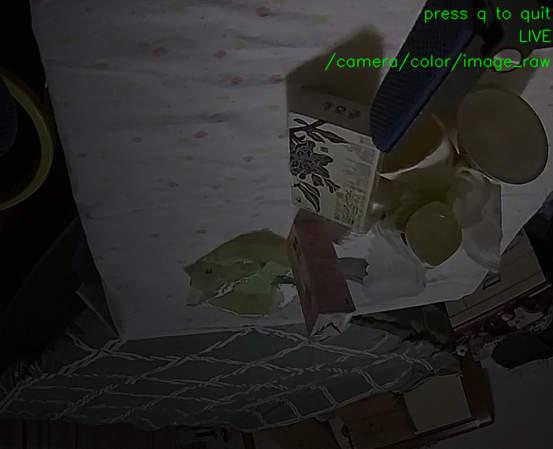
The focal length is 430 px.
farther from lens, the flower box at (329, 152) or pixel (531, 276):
pixel (531, 276)
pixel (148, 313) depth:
57.3 cm
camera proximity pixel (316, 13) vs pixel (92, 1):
pixel (92, 1)
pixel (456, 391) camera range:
225.9 cm
